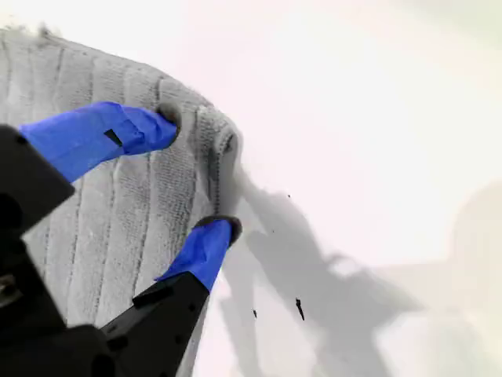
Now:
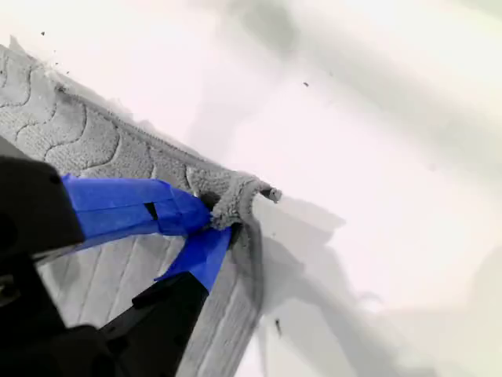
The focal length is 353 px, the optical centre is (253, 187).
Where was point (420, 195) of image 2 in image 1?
out of view
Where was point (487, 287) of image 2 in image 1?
out of view
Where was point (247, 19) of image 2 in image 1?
out of view
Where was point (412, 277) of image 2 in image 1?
out of view
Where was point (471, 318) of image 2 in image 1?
out of view
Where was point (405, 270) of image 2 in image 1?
out of view
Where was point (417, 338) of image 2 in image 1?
out of view
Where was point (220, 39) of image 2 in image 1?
out of view
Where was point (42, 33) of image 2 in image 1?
out of view
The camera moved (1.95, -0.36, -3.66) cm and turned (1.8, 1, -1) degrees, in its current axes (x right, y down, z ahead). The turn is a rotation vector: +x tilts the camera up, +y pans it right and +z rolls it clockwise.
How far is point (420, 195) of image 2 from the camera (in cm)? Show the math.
Match in image 1: out of view, so can't triangulate
Depth ≈ 13.6 cm
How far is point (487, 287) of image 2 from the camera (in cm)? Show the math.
Match in image 1: out of view, so can't triangulate
Depth ≈ 13.1 cm
